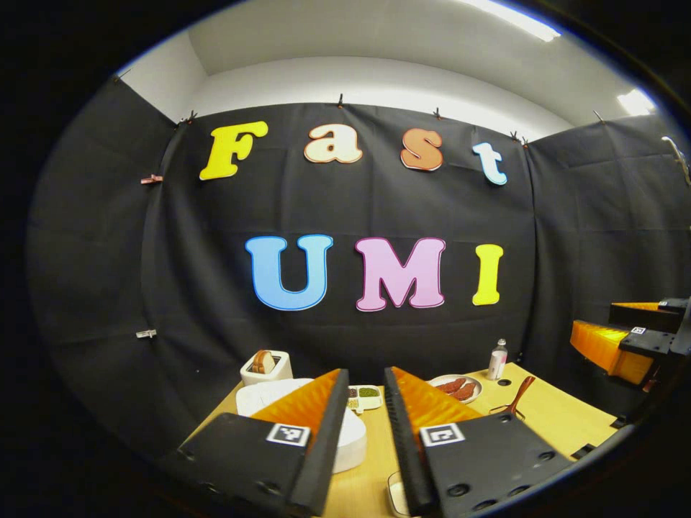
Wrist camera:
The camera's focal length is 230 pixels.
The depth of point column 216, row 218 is 80 cm.
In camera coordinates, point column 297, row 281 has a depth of 81 cm.
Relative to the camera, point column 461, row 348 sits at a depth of 82 cm.
